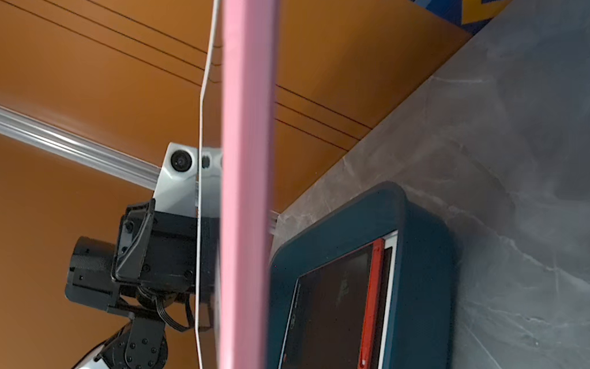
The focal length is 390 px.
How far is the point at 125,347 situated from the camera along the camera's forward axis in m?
0.380

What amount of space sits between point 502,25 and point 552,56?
0.313ft

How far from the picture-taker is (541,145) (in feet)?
1.146

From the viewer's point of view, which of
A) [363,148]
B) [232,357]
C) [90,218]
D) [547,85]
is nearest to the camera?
[232,357]

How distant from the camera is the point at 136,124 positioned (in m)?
0.789

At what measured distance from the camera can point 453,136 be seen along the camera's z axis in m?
0.456

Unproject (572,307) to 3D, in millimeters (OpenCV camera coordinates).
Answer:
(175, 76, 273)

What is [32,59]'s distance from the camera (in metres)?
0.673

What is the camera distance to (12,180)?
0.791 m

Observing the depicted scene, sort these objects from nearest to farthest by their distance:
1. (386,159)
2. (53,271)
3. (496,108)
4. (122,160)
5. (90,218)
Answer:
1. (496,108)
2. (386,159)
3. (53,271)
4. (90,218)
5. (122,160)

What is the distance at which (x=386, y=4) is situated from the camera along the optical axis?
0.515m

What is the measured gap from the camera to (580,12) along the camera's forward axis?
0.370 m

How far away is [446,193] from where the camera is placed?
42.9cm

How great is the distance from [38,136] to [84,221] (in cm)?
21.2

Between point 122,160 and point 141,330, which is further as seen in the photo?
point 122,160

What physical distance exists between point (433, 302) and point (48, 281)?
77.0cm

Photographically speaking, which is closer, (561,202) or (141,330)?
(561,202)

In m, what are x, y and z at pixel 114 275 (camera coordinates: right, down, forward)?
(-0.166, 0.077, 0.326)

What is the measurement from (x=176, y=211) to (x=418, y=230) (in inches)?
9.14

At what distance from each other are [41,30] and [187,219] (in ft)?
1.569

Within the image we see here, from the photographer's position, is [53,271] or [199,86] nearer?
[199,86]

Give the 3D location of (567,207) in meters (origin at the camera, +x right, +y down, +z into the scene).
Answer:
(0.187, 0.018, 0.305)

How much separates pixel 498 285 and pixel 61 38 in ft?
2.274
